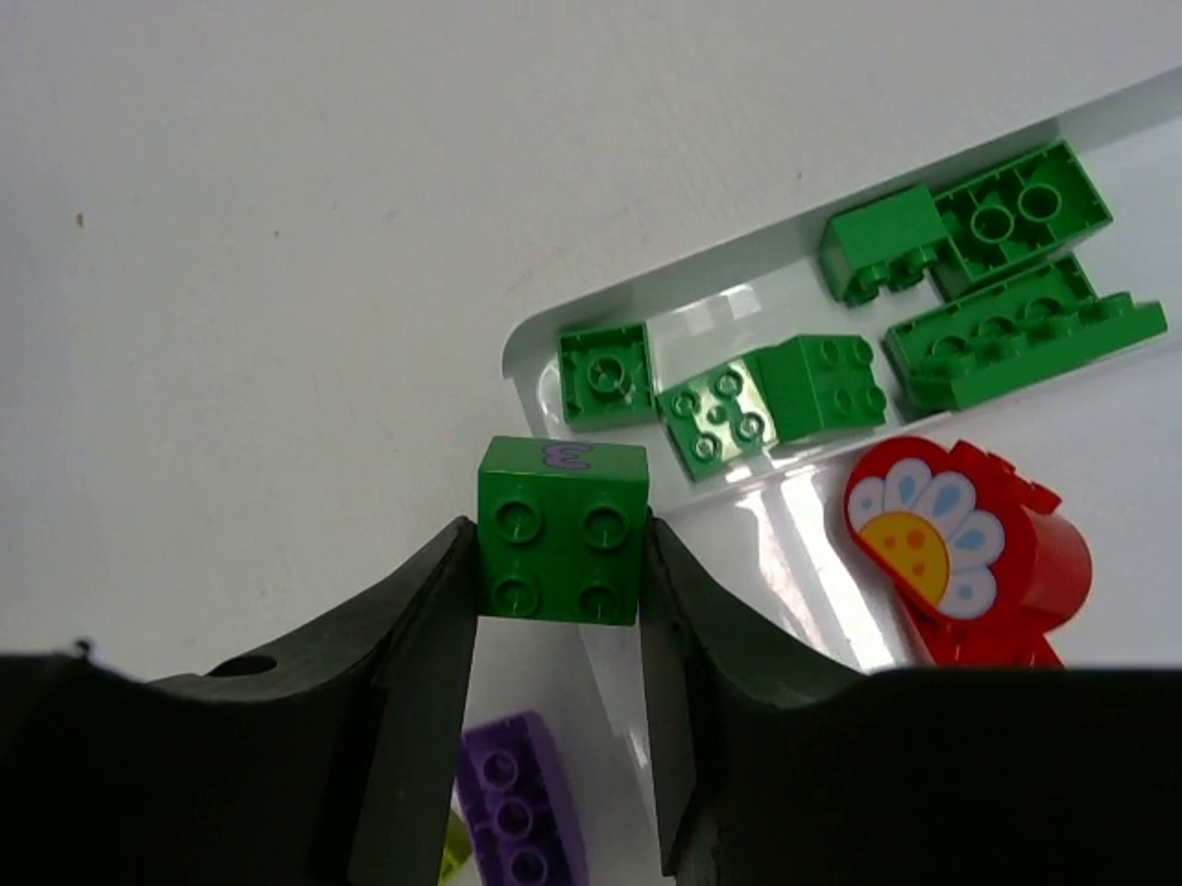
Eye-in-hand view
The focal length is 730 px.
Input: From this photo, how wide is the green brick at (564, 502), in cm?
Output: About 3.0 cm, judging by the image.
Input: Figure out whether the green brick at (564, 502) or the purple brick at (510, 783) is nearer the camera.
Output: That's the green brick.
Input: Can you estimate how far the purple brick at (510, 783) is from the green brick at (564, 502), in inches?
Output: I get 5.9 in.
